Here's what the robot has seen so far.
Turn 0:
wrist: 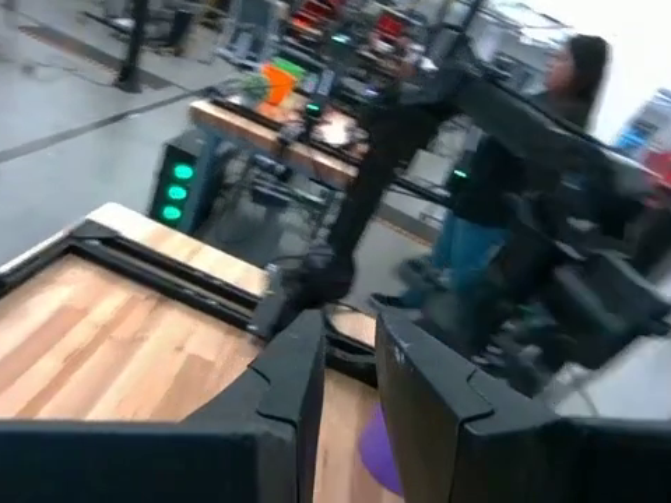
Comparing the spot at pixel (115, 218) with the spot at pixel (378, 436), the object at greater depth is the spot at pixel (115, 218).
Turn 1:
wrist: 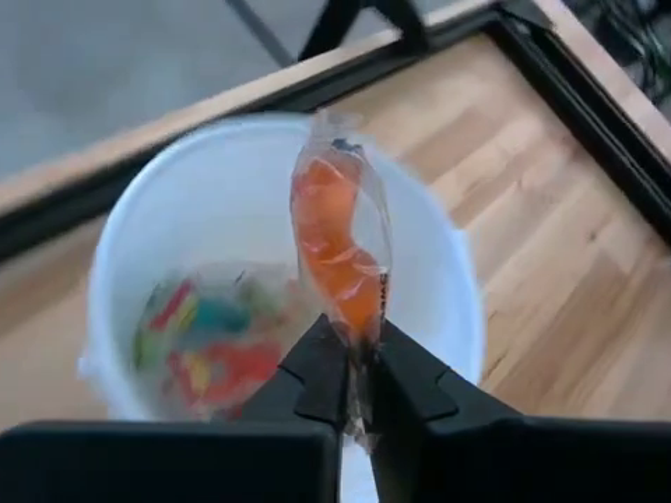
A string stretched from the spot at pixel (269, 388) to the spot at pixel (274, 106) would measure 0.284 meters.
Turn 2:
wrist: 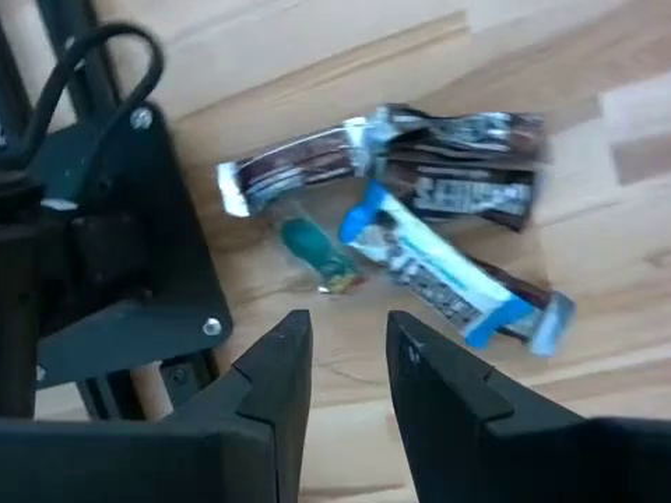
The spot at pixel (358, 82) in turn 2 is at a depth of 0.220 meters.
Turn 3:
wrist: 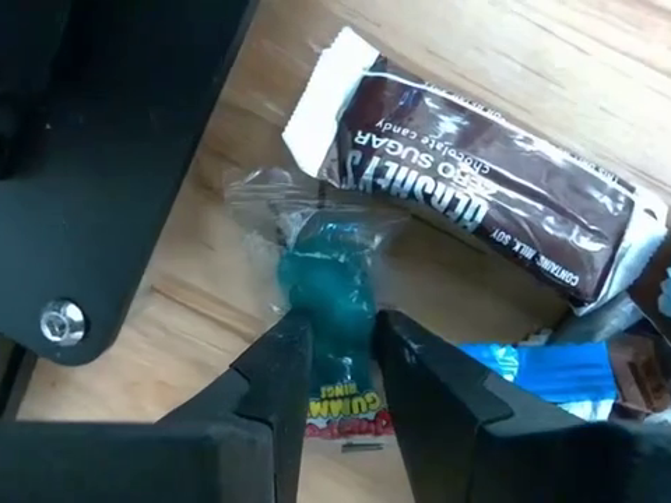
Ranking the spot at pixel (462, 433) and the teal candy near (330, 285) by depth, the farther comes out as the teal candy near (330, 285).
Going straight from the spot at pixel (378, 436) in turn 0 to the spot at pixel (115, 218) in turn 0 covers 0.578 meters.
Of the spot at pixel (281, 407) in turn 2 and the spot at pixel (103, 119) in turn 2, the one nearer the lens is the spot at pixel (281, 407) in turn 2.
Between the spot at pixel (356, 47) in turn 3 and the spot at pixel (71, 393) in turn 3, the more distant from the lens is the spot at pixel (71, 393) in turn 3.
